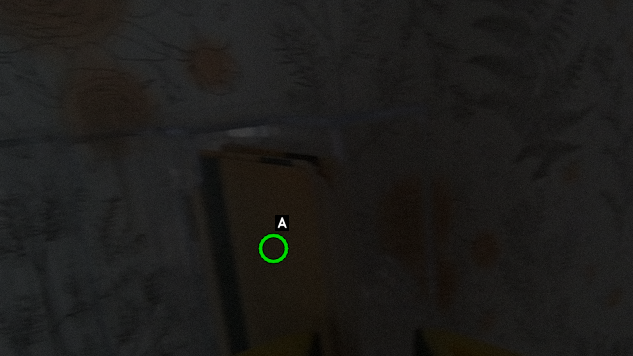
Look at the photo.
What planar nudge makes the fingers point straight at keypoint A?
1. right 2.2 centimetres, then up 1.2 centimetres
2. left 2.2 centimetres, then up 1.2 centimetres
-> 2.
